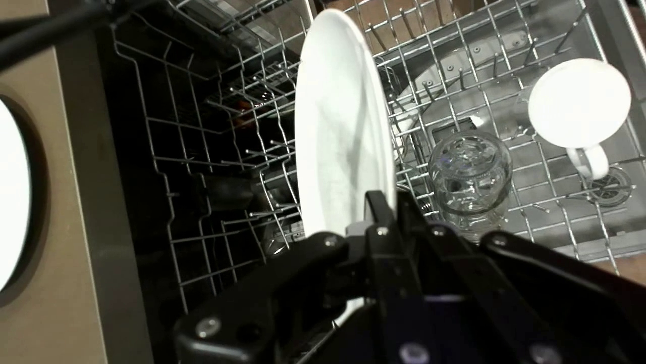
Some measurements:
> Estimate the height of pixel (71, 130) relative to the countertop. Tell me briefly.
Its height is 0.0 cm.
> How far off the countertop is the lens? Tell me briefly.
It's 19.3 cm up.
